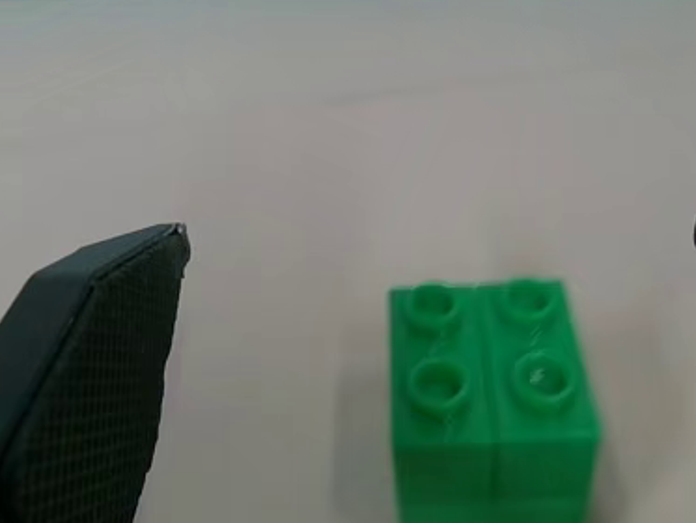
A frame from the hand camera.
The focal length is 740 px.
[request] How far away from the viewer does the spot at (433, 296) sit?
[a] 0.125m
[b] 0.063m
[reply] [a]
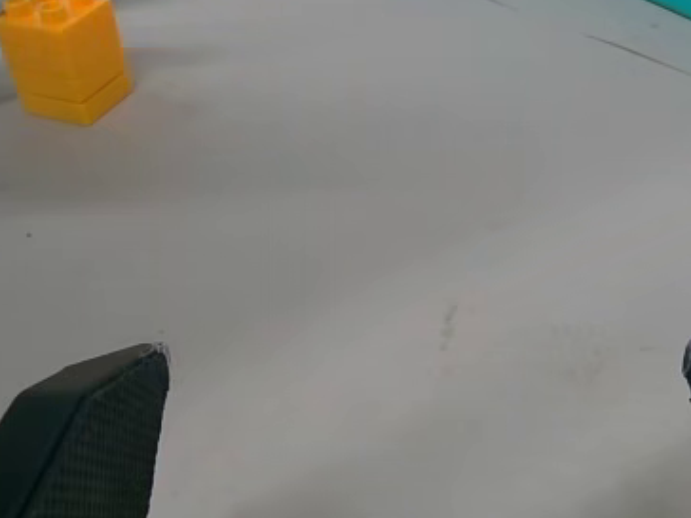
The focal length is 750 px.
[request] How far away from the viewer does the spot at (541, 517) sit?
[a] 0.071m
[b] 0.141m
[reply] [b]
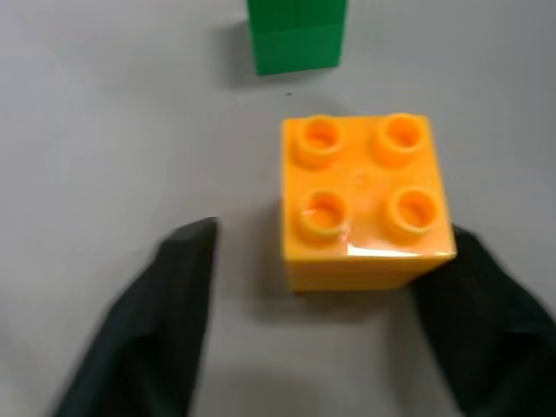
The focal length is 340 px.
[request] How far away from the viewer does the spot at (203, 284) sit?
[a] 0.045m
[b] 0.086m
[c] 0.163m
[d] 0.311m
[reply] [b]
